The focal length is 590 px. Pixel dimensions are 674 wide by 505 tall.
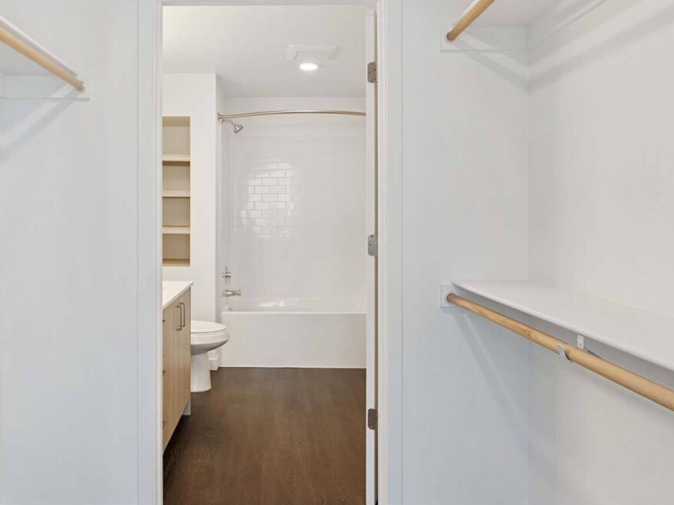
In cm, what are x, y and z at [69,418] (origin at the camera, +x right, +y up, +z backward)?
(-99, -62, -210)

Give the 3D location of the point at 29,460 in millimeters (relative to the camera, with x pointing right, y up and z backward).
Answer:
(-1139, -771, -2091)

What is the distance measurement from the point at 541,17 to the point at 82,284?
1.86 metres

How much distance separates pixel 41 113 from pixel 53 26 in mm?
320

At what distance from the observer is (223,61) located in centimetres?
409

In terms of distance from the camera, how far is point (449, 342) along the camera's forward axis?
88.4 inches

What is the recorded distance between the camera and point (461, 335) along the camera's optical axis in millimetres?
2248

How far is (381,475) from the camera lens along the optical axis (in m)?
2.27

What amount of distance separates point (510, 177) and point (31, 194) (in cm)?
175

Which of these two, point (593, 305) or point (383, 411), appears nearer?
point (593, 305)

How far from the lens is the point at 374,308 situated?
7.81 ft

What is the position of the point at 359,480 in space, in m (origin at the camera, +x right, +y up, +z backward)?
(0.09, -1.02, -2.72)

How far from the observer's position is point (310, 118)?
17.4 feet

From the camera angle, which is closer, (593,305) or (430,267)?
(593,305)

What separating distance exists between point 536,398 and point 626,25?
1254 millimetres

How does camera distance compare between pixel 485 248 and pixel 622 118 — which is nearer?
pixel 622 118

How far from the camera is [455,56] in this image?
87.0 inches

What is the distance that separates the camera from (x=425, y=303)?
2.23 meters

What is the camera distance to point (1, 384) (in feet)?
6.77

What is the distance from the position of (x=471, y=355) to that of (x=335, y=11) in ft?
6.39

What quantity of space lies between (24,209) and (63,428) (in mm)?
823
